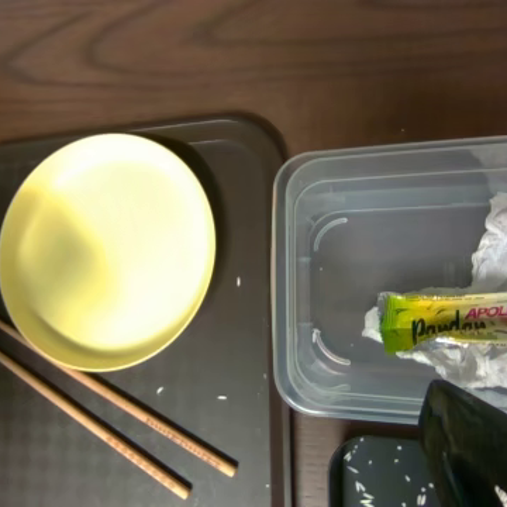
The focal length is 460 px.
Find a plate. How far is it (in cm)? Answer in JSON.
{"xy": [106, 259], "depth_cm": 37.3}
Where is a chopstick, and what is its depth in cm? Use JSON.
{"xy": [113, 438], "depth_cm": 34.7}
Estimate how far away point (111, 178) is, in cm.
38.1
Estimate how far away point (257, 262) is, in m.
0.339
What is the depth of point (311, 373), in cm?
31.2
